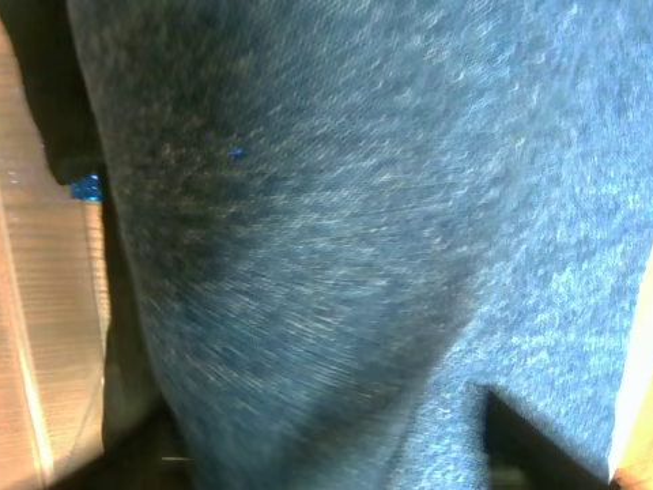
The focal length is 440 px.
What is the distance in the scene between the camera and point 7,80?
20.0 centimetres

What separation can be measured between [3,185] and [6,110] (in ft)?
0.116

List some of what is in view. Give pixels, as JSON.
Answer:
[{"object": "blue cloth", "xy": [376, 204]}]

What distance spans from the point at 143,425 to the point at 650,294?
0.487 metres

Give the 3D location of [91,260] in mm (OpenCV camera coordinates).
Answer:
(-126, 8, 238)

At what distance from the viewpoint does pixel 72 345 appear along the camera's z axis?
0.823 feet

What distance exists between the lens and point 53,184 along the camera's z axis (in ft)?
0.722

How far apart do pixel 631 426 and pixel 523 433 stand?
56.1 cm

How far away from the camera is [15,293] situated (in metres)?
0.232

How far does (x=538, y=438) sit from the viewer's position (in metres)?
0.066

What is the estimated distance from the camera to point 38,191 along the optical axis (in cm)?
21.9

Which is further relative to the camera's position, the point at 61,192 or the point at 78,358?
the point at 78,358

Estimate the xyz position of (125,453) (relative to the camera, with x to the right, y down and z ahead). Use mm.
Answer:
(-28, 30, 63)

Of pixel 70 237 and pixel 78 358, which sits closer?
pixel 70 237

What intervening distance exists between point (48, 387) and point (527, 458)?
27.3 centimetres

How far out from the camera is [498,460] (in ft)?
0.246

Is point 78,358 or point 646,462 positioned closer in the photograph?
point 78,358

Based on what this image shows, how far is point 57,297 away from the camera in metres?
0.239
